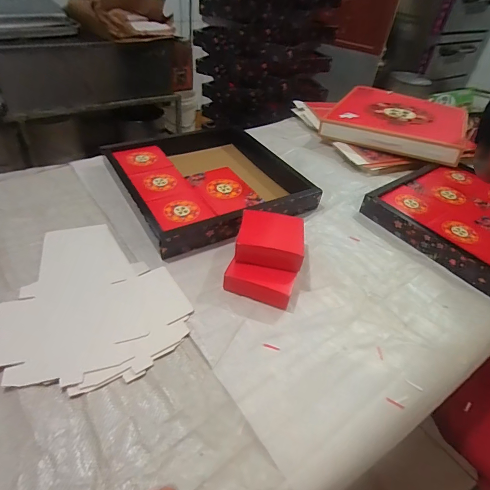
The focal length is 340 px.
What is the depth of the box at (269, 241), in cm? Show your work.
Opposite edges: (237, 234), (305, 247)
Actual size ≈ 13.9 cm
Apparent size = sqrt((305 - 237)^2 + (247 - 234)^2) = 69 px
Depth = focal length * actual size / apparent size = 340 * 13.9 / 69 = 68.5 cm
